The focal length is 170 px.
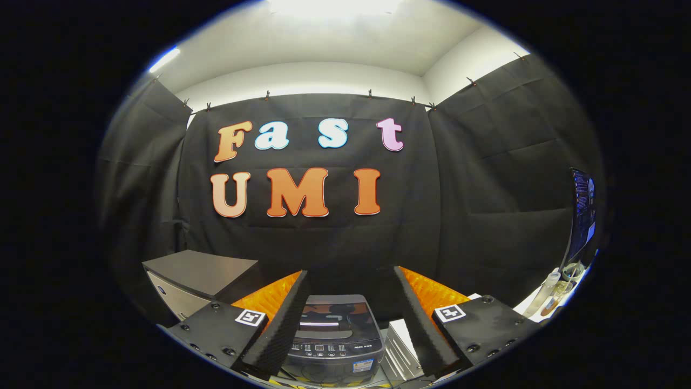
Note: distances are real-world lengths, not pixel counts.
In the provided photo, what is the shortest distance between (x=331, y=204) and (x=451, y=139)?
1009 mm

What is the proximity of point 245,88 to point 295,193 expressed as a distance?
1311mm

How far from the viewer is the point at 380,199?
109.4cm

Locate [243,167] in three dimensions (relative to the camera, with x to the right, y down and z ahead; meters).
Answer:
(-0.689, -0.221, 0.955)

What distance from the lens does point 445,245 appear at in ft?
3.458

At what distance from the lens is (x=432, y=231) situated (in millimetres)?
1099

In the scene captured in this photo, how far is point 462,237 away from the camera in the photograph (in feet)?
3.085

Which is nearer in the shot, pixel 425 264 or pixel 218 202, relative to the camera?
pixel 218 202

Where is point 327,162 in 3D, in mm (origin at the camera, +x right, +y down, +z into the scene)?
(-139, -246, 1055)

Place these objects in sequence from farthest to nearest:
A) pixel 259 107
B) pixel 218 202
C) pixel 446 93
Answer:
pixel 446 93, pixel 259 107, pixel 218 202

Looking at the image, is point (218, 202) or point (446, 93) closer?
point (218, 202)

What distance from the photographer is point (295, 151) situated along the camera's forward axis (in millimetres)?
1029

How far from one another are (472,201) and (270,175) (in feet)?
4.192

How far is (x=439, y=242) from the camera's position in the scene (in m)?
1.104

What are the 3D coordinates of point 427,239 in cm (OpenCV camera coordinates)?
(53.4, 33.5, 109.5)

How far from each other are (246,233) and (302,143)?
754 millimetres

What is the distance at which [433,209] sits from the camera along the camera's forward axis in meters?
1.113

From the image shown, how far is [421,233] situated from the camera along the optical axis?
1098 mm

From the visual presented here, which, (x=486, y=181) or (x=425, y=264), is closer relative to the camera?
(x=486, y=181)

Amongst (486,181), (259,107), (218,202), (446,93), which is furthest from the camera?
(446,93)

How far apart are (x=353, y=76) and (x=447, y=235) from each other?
69.73 inches

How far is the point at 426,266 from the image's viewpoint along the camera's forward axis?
1.087m

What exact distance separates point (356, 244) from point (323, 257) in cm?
22.7
